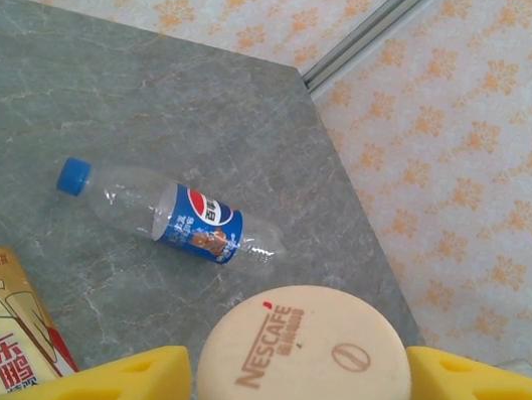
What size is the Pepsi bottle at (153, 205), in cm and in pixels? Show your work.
Real size: about 22.9 cm
Edges: (61, 173), (284, 252)
Size in pixels = sqrt((284 - 61)^2 + (252 - 173)^2) = 237 px
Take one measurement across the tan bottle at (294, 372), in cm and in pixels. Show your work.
Real size: about 3.9 cm
Edges: (198, 372), (408, 372)
Size in pixels = 408 - 198 = 210 px
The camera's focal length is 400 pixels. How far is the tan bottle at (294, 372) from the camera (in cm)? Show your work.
Depth = focal length * real size / size in pixels = 400 * 3.9 / 210 = 7.4 cm
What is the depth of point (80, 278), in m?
0.334
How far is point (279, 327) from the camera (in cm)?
8.0
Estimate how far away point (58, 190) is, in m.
0.351
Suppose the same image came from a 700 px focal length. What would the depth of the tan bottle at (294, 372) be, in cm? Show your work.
Depth = focal length * real size / size in pixels = 700 * 3.9 / 210 = 13.0 cm
